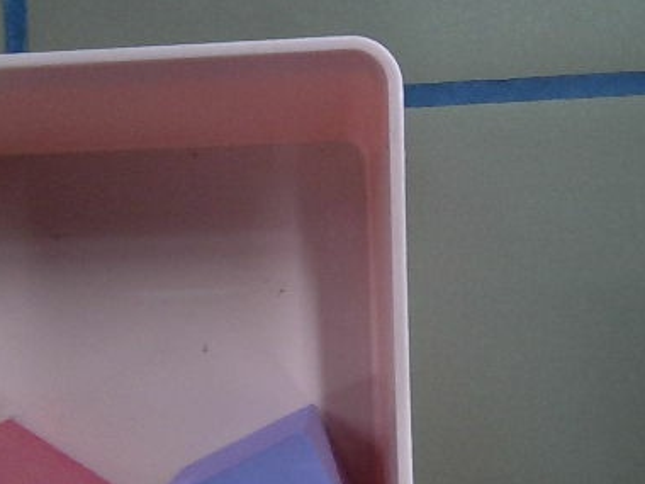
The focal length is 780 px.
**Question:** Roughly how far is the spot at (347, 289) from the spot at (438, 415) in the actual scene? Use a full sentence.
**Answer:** A straight line from the spot at (347, 289) to the spot at (438, 415) would be 65 mm long.

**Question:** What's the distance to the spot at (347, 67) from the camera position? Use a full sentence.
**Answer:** The z-distance from the camera to the spot at (347, 67) is 244 mm.

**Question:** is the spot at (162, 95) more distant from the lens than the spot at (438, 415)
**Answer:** No.

